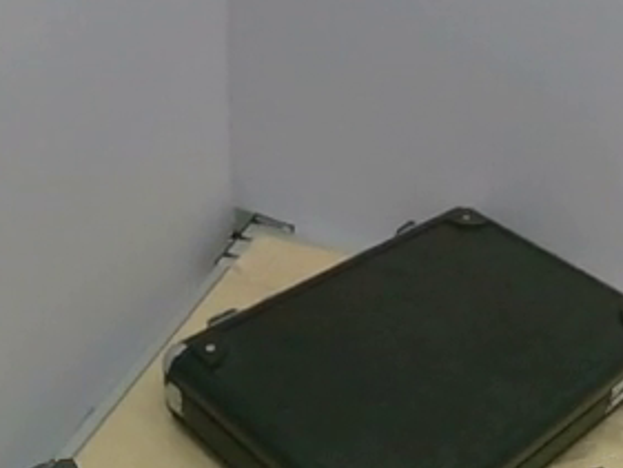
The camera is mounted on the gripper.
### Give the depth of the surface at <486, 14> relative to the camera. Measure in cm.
64.1 cm

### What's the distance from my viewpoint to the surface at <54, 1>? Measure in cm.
50.9 cm

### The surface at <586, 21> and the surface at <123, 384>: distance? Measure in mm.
420 mm

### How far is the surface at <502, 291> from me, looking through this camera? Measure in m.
0.610 m

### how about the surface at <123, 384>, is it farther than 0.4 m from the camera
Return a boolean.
True

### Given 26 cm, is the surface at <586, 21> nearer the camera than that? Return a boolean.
False

